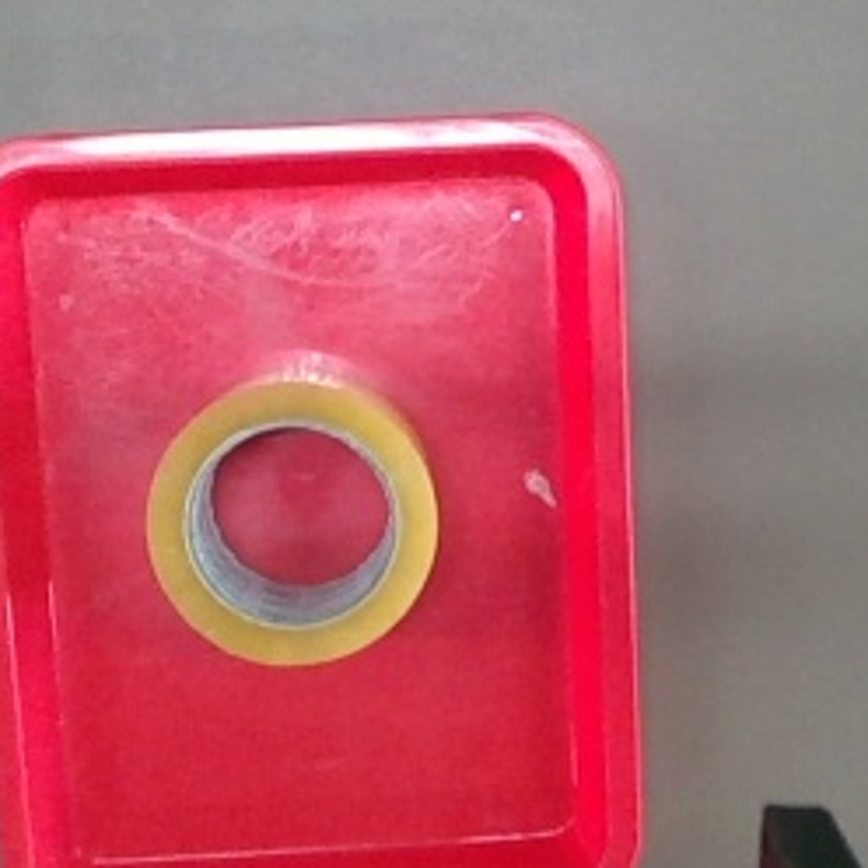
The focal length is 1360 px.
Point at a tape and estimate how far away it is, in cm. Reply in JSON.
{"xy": [271, 621], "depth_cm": 53.1}
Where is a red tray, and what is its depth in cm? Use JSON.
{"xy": [211, 778], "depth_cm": 58.2}
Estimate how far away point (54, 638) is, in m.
0.57
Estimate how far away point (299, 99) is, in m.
0.56
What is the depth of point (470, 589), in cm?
57.8
